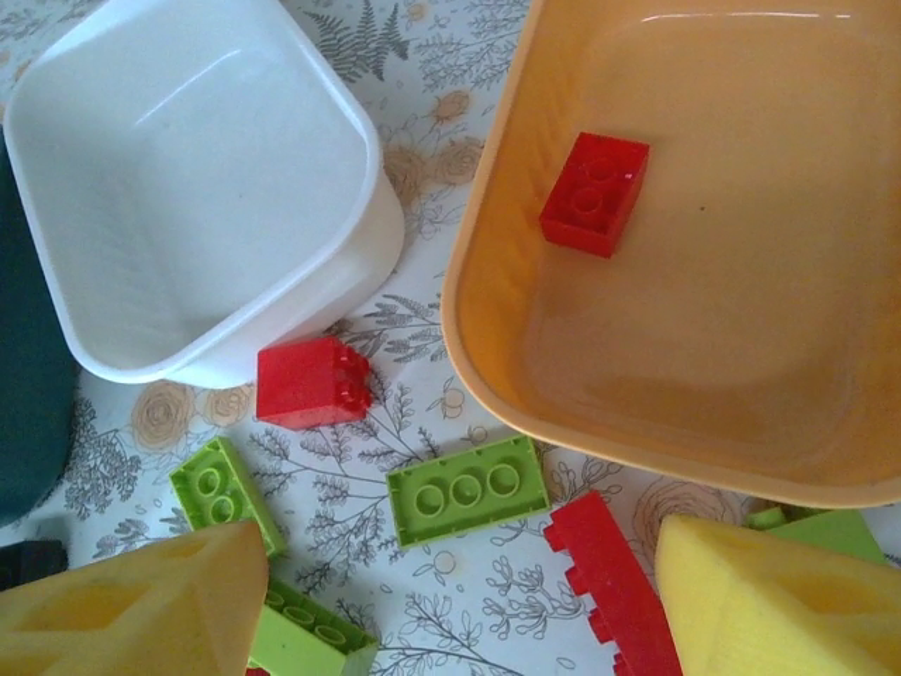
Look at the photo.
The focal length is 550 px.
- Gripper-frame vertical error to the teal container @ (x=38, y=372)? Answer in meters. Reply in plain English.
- The up/down move of the end effector in its own frame that lines it up with the teal container @ (x=38, y=372) is 0.064 m down.
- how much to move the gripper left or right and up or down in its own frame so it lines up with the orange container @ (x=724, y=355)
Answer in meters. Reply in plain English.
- The sideways and vertical offset from the gripper's axis to the orange container @ (x=724, y=355) is 0.108 m right and 0.028 m down.
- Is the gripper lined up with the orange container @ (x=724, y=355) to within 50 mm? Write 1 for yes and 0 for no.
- 0
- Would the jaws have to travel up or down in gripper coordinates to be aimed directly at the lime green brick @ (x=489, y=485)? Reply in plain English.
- In the tool frame, the vertical direction toward the lime green brick @ (x=489, y=485) is down.
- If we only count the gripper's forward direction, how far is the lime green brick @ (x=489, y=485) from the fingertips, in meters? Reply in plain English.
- Projected onto the approach axis, the distance from the fingertips to the lime green brick @ (x=489, y=485) comes to 0.104 m.
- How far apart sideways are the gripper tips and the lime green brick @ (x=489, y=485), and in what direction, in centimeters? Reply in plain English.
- The lateral offset of the lime green brick @ (x=489, y=485) from the gripper fingertips is 1.3 cm right.
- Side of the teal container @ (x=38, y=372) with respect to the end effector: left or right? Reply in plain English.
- Horizontally, the teal container @ (x=38, y=372) is offset from the gripper to the left.
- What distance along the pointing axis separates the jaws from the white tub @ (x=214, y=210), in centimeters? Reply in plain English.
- Along the tool axis, the white tub @ (x=214, y=210) sits beyond the tool tip by 25.7 cm.
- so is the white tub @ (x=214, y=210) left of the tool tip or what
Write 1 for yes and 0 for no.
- 1
